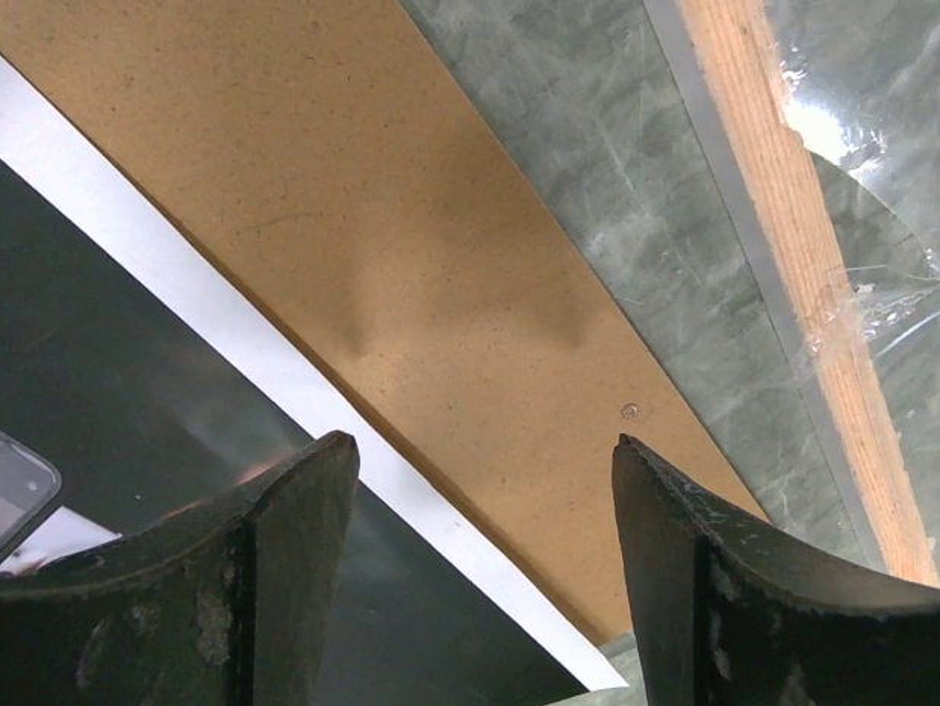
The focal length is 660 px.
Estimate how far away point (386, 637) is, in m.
0.223
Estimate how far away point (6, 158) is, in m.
0.133
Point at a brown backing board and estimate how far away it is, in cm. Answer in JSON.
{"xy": [280, 114], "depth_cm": 13.7}
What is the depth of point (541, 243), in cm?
15.9
